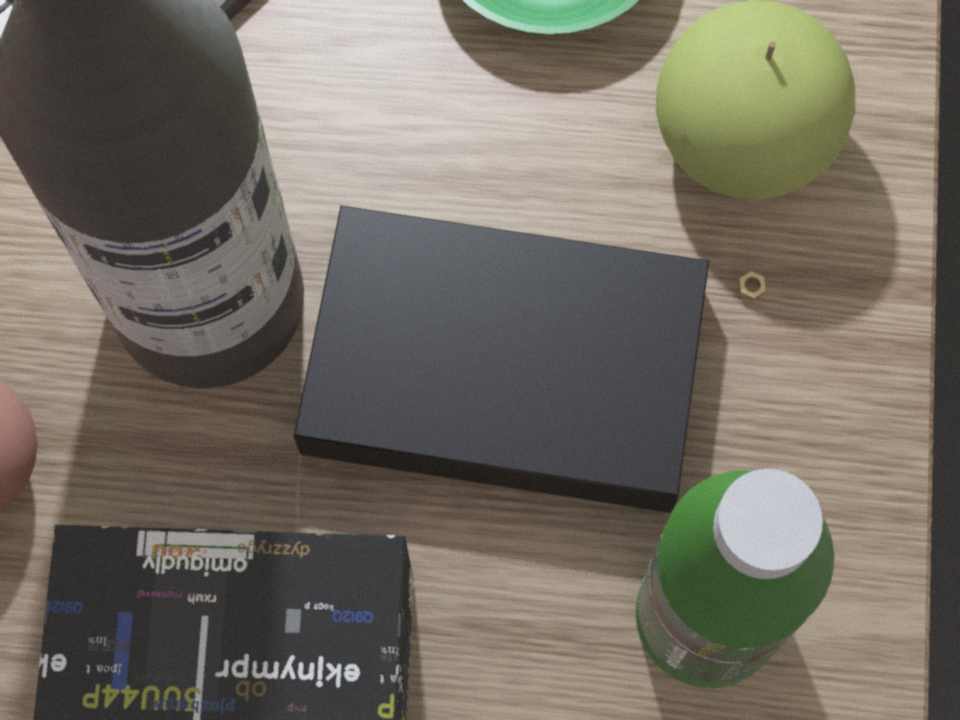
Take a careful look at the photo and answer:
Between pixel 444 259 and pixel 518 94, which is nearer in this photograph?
pixel 444 259

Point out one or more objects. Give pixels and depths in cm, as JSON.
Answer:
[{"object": "box", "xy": [504, 359], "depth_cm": 67.6}]

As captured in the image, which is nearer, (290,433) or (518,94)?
(290,433)

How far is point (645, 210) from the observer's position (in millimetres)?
724

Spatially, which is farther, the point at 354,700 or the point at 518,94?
the point at 518,94

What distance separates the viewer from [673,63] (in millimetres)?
686

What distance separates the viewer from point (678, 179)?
2.389 feet

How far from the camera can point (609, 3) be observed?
0.741m

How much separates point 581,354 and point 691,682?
4.99 inches

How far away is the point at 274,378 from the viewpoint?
0.702m

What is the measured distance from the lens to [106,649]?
0.596m

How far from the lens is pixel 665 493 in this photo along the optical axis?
0.660m

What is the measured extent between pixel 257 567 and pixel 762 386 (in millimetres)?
216

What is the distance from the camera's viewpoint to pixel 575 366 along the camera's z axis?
0.675m

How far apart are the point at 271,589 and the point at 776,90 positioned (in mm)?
257

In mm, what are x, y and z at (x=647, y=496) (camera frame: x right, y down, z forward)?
(62, 50, 667)

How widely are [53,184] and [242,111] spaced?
0.195 feet

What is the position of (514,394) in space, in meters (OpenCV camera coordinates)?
(0.013, 0.013, 0.672)
